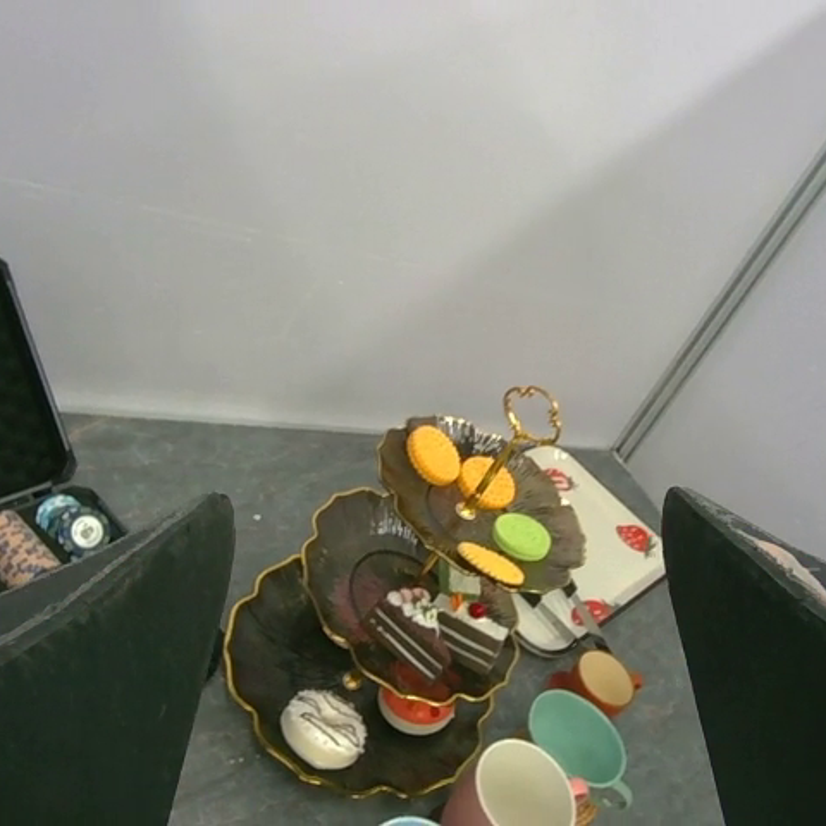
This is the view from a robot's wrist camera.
Operator: Which way across the photo must the small brown mug near [601, 680] be dragged so that it reaches the white donut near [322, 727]? Answer right or left.
Robot: Left.
Operator: With the white donut as the reference, is the pink mug near [510, 792] to its left or right in the image?
Robot: Right.
Operator: The white donut wider than 9 cm? (Y/N)
Robot: N.
